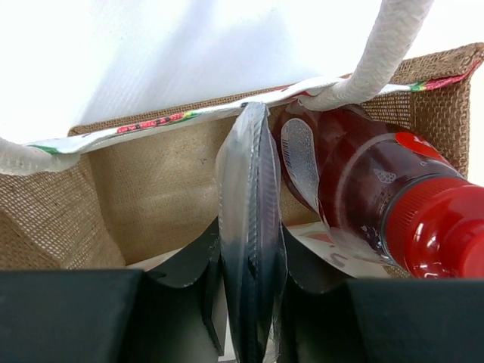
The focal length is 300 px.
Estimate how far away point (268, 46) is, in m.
0.242
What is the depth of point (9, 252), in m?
0.117
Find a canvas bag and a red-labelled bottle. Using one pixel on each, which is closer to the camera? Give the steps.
Canvas bag: pixel (134, 200), depth ≈ 25.5 cm
Red-labelled bottle: pixel (392, 202), depth ≈ 8.4 cm
Comparison: 8.4 < 25.5
Answer: red-labelled bottle
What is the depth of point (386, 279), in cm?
3.3
